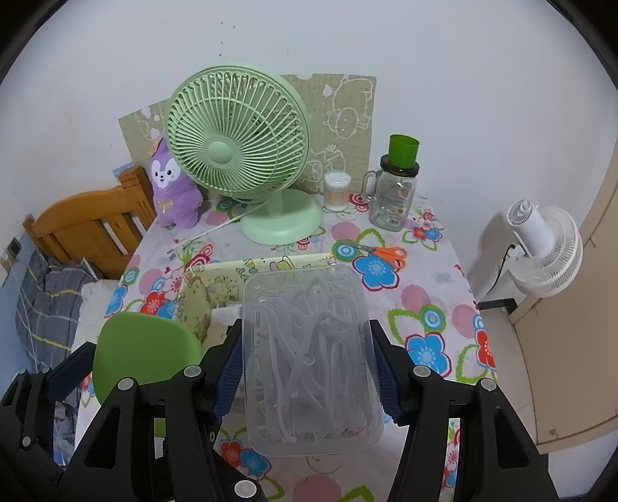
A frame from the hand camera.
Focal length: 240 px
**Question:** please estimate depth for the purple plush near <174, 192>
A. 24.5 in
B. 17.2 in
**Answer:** B

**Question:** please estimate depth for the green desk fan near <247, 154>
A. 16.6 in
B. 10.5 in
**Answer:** B

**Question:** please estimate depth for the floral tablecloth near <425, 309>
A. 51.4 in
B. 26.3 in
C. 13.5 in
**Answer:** C

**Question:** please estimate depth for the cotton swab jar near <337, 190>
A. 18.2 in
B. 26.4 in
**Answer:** A

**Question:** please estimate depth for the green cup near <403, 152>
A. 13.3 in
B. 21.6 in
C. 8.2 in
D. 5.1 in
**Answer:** A

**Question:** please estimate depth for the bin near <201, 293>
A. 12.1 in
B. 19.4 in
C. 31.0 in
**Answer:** A

